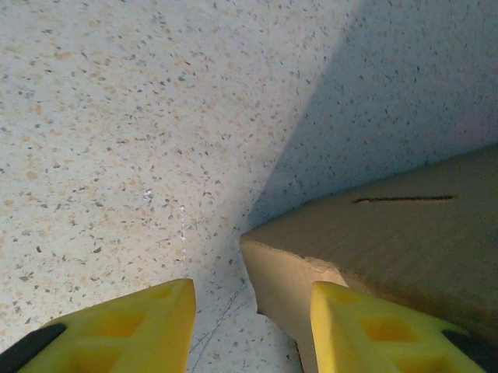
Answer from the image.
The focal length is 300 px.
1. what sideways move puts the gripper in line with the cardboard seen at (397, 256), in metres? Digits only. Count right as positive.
0.047
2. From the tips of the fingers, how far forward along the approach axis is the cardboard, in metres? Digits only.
0.010
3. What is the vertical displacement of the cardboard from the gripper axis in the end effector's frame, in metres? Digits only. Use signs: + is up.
0.008
